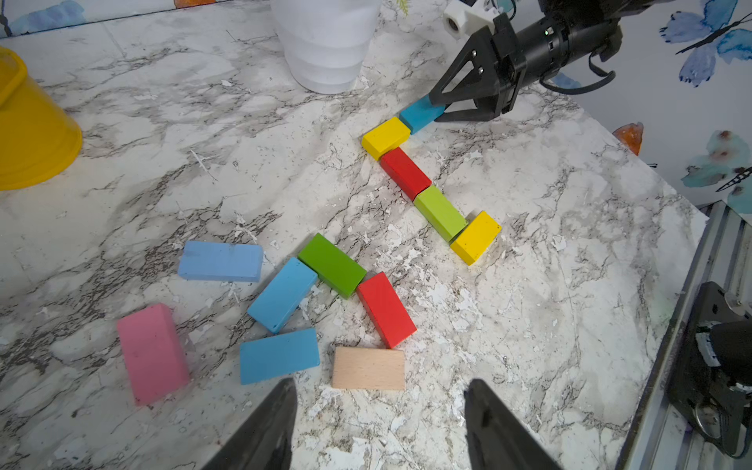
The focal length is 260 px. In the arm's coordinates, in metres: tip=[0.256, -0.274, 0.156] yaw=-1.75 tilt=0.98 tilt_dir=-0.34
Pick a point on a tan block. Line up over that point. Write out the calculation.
Tan block: pixel (368, 368)
Going straight down, the gripper lands at: (342, 389)
Error right in the picture ~ 0.021 m
Error up in the picture ~ 0.014 m
Picture right, in the arm's axes = (cos(yaw), sin(yaw)) = (cos(-1.75), sin(-1.75)) = (-0.178, -0.984)
Picture up, in the arm's axes = (-sin(yaw), cos(yaw)) = (0.984, -0.178)
Move = error right * picture right + error up * picture up = 0.021 * (-0.178, -0.984) + 0.014 * (0.984, -0.178) = (0.010, -0.023) m
New position = tip + move = (0.256, -0.274) + (0.010, -0.023) = (0.266, -0.297) m
Length of the move = sqrt(0.010**2 + (-0.023)**2) = 0.025 m
Already lined up (within 0.02 m)? 0.025 >= 0.02, so no
